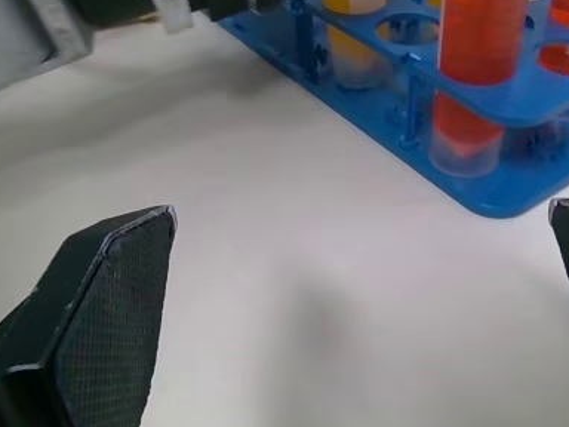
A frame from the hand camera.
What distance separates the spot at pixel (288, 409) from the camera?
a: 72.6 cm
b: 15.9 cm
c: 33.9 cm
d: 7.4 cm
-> b: 15.9 cm
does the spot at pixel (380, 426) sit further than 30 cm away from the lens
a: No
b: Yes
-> a: No
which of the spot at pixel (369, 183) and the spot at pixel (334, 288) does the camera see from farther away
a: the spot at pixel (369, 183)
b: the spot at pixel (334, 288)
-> a: the spot at pixel (369, 183)
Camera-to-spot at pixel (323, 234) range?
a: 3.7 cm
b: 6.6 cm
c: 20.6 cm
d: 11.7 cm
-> c: 20.6 cm
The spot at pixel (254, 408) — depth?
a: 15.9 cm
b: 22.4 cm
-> a: 15.9 cm
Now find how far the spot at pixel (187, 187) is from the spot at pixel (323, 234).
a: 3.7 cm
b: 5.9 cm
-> b: 5.9 cm
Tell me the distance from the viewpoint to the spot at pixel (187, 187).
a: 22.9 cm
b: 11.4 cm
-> a: 22.9 cm
